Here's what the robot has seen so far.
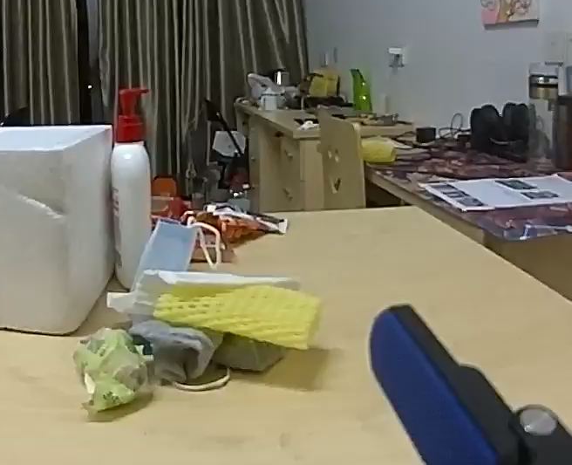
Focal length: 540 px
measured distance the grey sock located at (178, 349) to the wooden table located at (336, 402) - 11.6 centimeters
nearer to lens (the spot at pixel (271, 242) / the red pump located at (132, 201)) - the red pump located at (132, 201)
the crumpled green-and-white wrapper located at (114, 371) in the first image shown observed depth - 32.9 centimeters
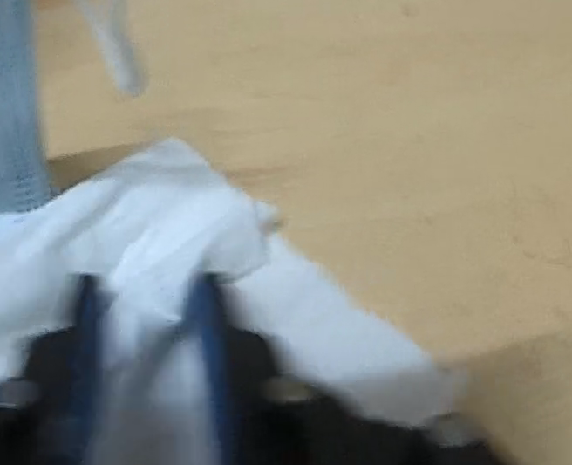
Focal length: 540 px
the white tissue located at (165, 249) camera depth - 13.1 centimeters
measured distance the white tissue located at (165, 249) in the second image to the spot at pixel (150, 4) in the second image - 11.8 centimeters
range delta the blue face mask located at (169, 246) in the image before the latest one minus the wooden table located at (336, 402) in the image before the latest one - 10.4 centimeters
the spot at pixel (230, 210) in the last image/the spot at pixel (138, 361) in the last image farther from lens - the spot at pixel (230, 210) in the last image
